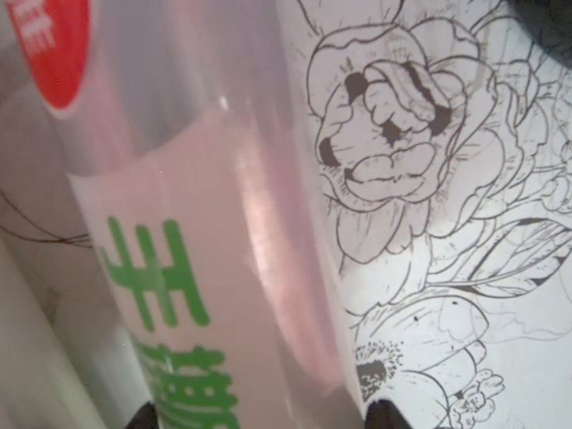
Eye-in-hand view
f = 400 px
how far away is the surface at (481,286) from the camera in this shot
The camera is 142 mm from the surface at (481,286).
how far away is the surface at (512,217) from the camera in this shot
The camera is 137 mm from the surface at (512,217).
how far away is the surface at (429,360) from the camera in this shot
The camera is 145 mm from the surface at (429,360).
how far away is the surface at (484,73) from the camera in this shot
The camera is 120 mm from the surface at (484,73).
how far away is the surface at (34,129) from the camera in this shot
The camera is 95 mm from the surface at (34,129).
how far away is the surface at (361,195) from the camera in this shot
The camera is 121 mm from the surface at (361,195).
